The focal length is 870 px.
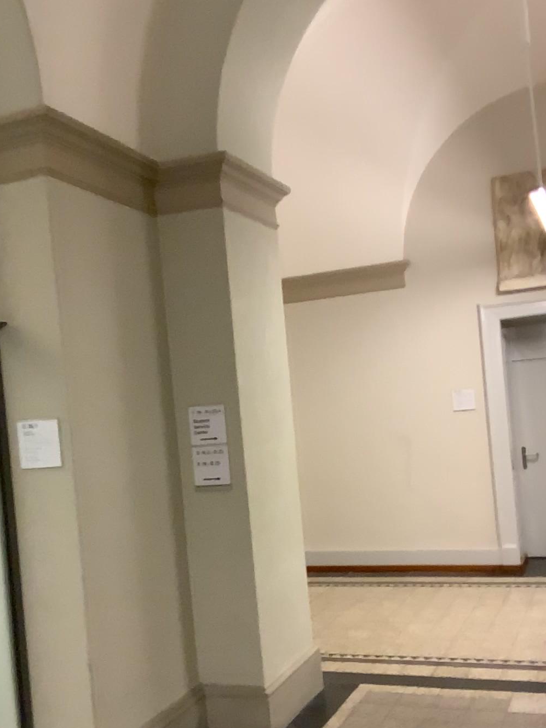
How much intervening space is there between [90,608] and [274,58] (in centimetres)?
315

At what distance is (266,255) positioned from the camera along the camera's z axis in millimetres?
4921

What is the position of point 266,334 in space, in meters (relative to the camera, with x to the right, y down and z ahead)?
(-0.04, -0.17, 4.96)

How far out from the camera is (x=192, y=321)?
4.50m

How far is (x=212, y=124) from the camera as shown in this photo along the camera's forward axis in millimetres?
4550

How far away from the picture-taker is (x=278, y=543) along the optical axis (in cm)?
481

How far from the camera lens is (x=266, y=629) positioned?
4555 millimetres

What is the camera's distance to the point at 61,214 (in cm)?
386

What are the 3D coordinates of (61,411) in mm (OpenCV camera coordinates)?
(-920, 208, 3752)

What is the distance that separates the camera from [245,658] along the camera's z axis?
4.46 m

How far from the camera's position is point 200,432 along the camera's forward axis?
4452mm

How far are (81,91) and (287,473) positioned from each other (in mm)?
2288

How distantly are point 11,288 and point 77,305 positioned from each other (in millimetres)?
300

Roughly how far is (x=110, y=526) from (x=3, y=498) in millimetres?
491

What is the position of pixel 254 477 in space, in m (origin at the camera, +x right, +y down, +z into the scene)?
(-0.10, 0.61, 4.66)

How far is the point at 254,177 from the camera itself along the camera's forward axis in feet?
15.5
